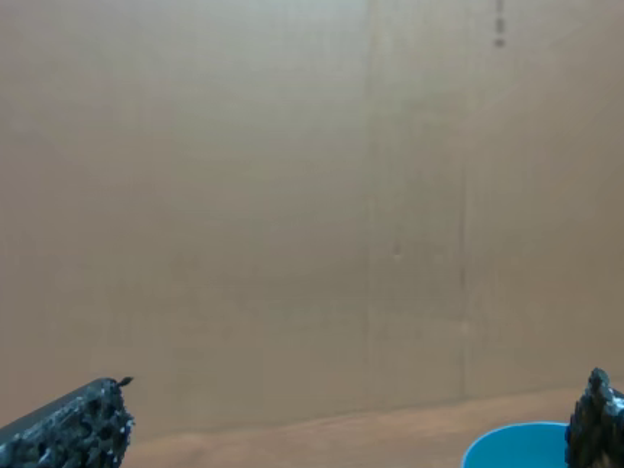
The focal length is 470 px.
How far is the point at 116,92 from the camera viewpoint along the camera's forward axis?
576 mm

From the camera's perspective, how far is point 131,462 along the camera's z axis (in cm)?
55.4

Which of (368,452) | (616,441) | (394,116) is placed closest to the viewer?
(616,441)

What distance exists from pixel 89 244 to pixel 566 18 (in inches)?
27.83

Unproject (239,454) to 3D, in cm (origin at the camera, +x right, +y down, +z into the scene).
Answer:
(-8.4, 25.8, 55.7)

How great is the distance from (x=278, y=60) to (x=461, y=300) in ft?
1.342

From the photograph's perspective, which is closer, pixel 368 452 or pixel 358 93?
pixel 368 452

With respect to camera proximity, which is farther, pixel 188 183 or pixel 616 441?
pixel 188 183

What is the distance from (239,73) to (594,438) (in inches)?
22.71

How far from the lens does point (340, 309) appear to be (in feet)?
2.093

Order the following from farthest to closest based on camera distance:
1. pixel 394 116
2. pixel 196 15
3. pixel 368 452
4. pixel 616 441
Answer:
pixel 394 116, pixel 196 15, pixel 368 452, pixel 616 441

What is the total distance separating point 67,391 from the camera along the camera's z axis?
60.4 cm

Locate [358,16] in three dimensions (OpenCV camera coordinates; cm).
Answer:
(6.0, -27.9, 60.1)

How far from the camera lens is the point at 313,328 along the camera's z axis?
636 mm

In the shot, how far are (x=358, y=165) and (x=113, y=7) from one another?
34.0cm

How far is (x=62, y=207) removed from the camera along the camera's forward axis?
58.1 centimetres

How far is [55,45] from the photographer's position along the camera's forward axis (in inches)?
22.15

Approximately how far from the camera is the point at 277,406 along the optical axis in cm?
63.9

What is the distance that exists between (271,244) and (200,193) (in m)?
0.108

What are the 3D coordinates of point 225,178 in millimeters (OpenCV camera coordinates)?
(-107, -69, 602)

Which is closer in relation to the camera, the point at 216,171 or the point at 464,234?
the point at 216,171

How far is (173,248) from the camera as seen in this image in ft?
1.977

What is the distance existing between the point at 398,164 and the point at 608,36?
37.3 centimetres
